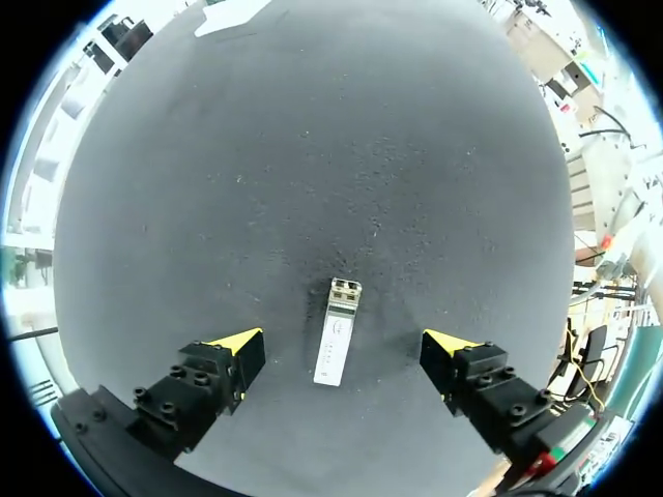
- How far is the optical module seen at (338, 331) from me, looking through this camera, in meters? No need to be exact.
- 0.10 meters
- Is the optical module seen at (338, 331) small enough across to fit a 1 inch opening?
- yes
